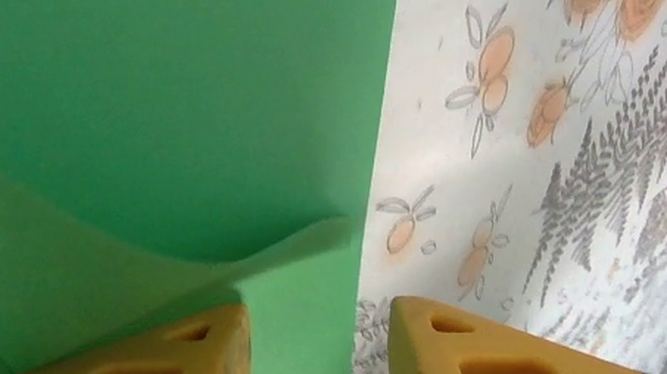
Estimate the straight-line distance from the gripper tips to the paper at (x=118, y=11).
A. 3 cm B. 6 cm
B
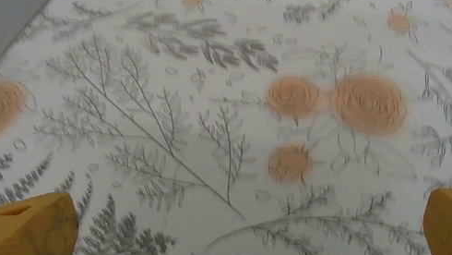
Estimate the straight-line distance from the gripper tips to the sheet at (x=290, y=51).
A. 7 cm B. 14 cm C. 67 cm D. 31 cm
B
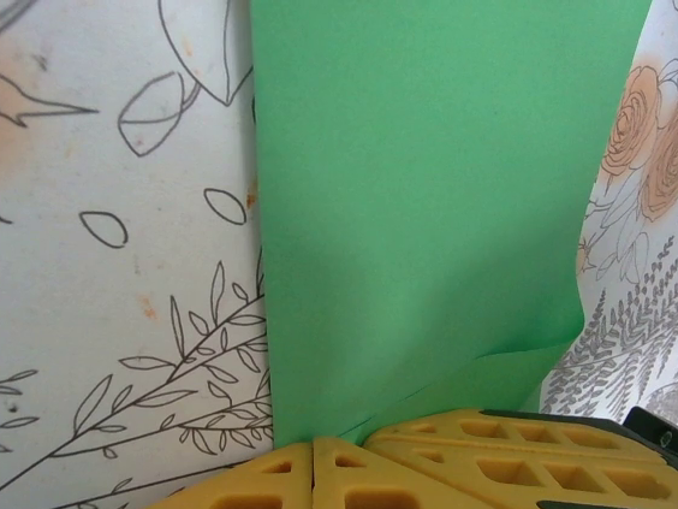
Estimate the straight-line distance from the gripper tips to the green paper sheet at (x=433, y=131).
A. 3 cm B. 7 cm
B
